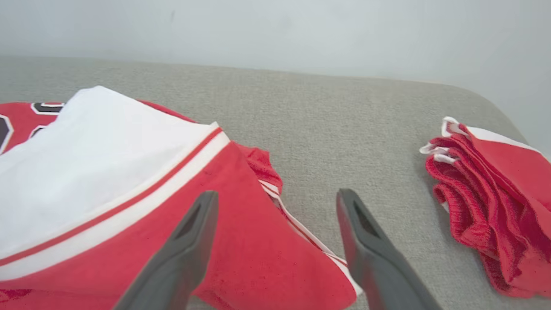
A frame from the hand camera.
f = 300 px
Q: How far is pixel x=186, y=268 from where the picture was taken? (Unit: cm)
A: 8.0
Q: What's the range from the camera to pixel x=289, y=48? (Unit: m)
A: 0.537
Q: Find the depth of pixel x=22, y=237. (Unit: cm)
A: 15.8
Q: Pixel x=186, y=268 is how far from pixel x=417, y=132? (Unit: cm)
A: 31.4
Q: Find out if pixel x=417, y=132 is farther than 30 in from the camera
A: no
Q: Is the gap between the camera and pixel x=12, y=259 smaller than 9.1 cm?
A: no
